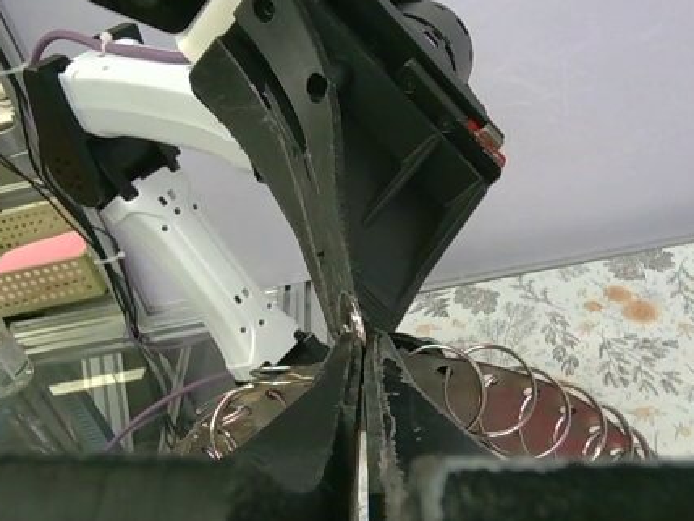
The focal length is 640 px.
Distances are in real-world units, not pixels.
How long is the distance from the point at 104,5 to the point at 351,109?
9.4cm

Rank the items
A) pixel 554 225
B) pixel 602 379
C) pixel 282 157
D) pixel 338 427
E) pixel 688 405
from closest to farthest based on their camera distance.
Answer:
1. pixel 338 427
2. pixel 282 157
3. pixel 688 405
4. pixel 602 379
5. pixel 554 225

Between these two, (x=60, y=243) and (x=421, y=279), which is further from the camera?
(x=60, y=243)

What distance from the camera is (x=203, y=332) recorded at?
0.892 m

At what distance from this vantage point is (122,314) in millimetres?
951

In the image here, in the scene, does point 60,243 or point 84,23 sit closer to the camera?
point 84,23

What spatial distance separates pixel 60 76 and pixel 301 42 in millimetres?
320

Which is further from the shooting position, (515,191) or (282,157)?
(515,191)

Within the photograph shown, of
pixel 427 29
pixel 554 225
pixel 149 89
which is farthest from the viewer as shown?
pixel 554 225

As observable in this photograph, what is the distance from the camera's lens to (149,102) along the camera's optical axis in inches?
16.36

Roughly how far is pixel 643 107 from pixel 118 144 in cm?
63.4

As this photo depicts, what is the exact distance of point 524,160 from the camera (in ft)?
2.720

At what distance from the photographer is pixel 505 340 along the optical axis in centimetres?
74.7

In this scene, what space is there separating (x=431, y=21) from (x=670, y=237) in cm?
76.1

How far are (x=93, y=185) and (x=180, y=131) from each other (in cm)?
12.8

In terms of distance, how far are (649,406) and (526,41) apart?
433 mm

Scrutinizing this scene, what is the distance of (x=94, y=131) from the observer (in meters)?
0.476

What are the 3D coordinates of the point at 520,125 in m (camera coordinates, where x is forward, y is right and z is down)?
(0.800, 0.221, -0.172)

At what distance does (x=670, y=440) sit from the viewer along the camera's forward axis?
0.593 m

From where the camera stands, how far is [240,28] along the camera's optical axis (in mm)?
217

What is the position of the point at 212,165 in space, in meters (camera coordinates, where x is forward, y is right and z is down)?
(0.818, -0.171, -0.121)

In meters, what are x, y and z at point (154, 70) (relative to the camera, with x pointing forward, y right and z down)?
(0.413, -0.124, -0.123)

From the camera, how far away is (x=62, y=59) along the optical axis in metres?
0.452
